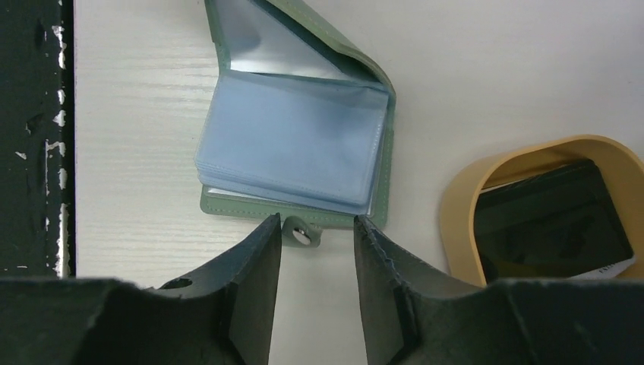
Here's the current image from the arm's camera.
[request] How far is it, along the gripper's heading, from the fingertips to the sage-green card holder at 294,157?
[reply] 3.7cm
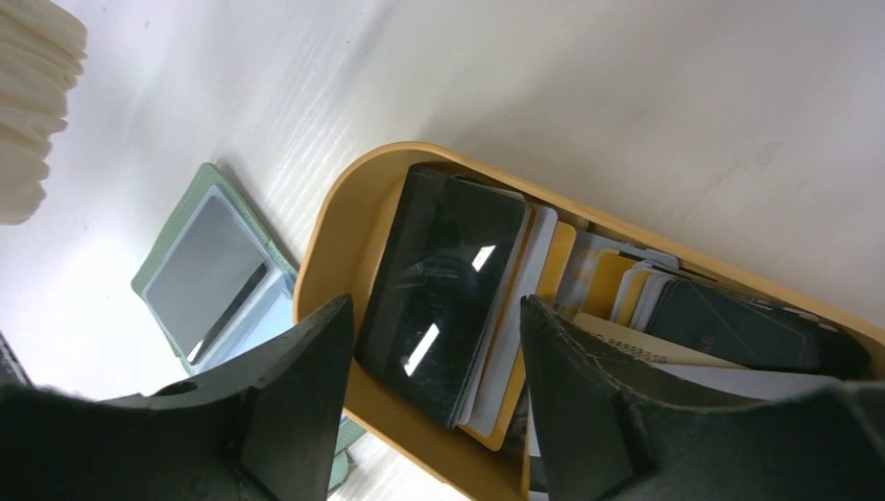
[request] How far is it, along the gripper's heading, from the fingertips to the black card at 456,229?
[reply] 2.5cm
